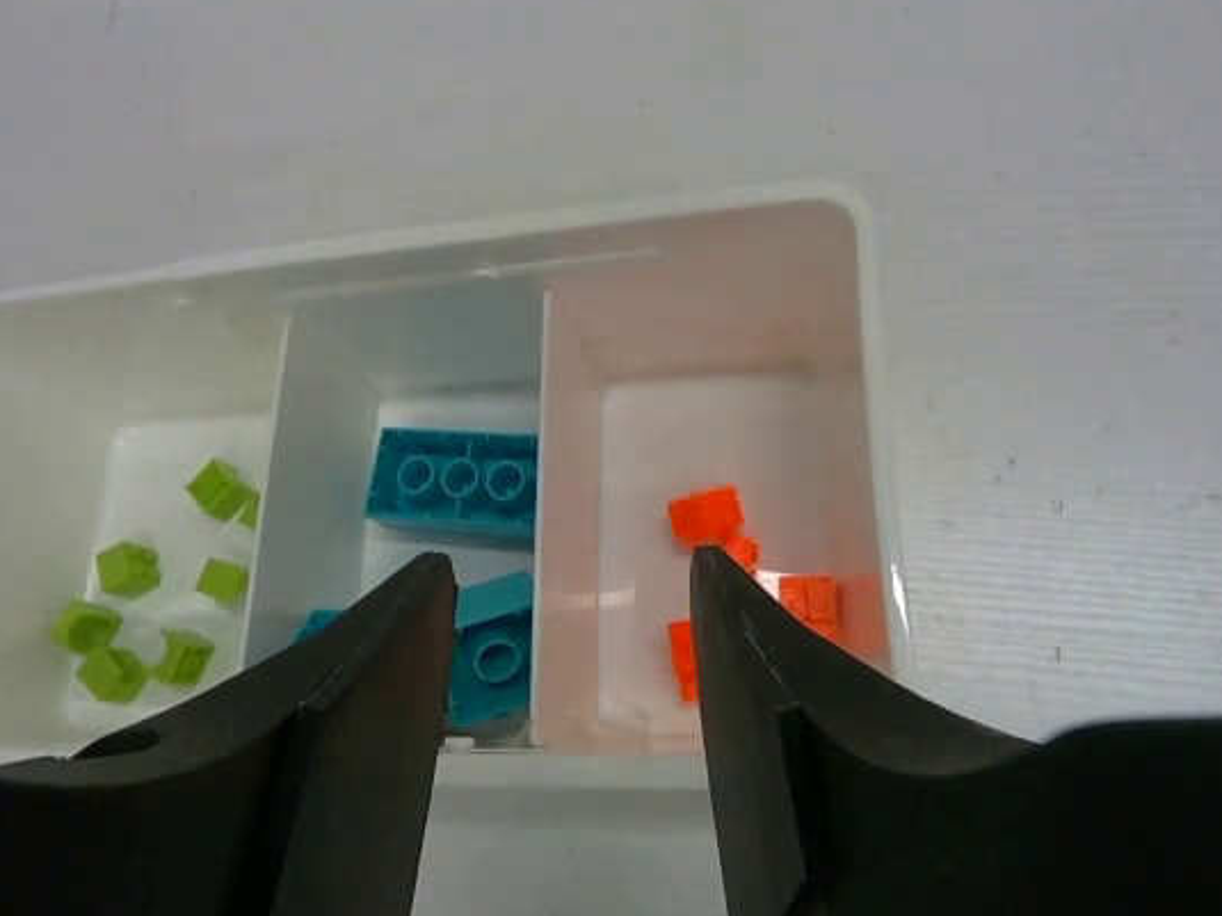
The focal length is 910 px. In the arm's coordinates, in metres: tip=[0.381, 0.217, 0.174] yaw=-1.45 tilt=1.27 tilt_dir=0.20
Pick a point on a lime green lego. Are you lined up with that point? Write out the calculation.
Lime green lego: pixel (113, 672)
Where the gripper would land if lowered vertically: (709, 683)
Gap right in the picture ≈ -0.212 m
Gap up in the picture ≈ 0.010 m
Picture right, in the arm's axes = (cos(yaw), sin(yaw)) = (cos(-1.45), sin(-1.45)) = (0.121, -0.993)
Picture up, in the arm's axes = (-sin(yaw), cos(yaw)) = (0.993, 0.121)
Move = gap right * picture right + gap up * picture up = -0.212 * (0.121, -0.993) + 0.010 * (0.993, 0.121) = (-0.016, 0.212) m
Goal = tip + move = (0.381, 0.217) + (-0.016, 0.212) = (0.365, 0.429) m
Length of the move = sqrt((-0.016)^2 + 0.212^2) = 0.213 m
Lined up (within 0.02 m)? 0.213 >= 0.02, so no
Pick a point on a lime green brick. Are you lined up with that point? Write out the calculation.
Lime green brick: pixel (190, 652)
Where the gripper would land if lowered vertically: (709, 683)
Gap right in the picture ≈ -0.182 m
Gap up in the picture ≈ 0.016 m
Picture right, in the arm's axes = (cos(yaw), sin(yaw)) = (cos(-1.45), sin(-1.45)) = (0.121, -0.993)
Picture up, in the arm's axes = (-sin(yaw), cos(yaw)) = (0.993, 0.121)
Move = gap right * picture right + gap up * picture up = -0.182 * (0.121, -0.993) + 0.016 * (0.993, 0.121) = (-0.006, 0.183) m
Goal = tip + move = (0.381, 0.217) + (-0.006, 0.183) = (0.375, 0.400) m
Length of the move = sqrt((-0.006)^2 + 0.183^2) = 0.183 m
Lined up (within 0.02 m)? 0.183 >= 0.02, so no
